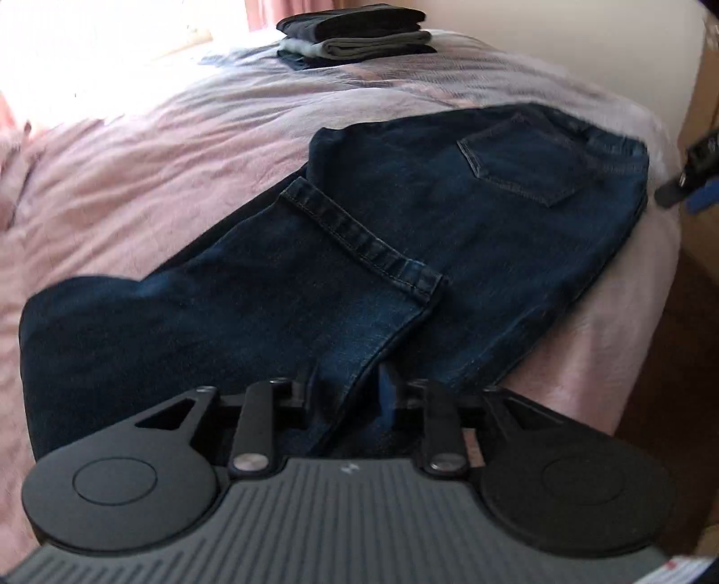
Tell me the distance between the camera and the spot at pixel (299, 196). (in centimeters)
23.0 centimetres.
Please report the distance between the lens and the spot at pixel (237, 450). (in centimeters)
6.7 centimetres.
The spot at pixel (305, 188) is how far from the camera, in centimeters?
23.3 centimetres.
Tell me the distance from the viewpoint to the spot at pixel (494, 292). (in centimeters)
18.4 centimetres.
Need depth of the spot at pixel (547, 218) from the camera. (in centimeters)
22.3 centimetres.
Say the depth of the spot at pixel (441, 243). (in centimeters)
20.6 centimetres.
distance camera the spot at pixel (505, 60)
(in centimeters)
53.6 centimetres.
